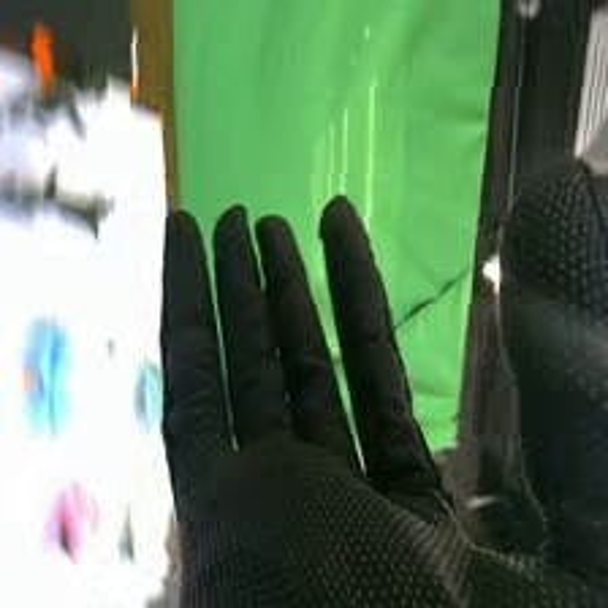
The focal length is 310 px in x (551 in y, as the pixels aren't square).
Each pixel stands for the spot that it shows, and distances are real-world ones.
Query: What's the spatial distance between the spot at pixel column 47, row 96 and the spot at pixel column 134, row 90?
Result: It comes to 12.3 cm.
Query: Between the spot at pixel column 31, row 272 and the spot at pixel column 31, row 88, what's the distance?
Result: ~6.7 cm
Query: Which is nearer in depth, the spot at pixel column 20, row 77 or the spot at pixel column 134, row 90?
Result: The spot at pixel column 20, row 77 is closest.
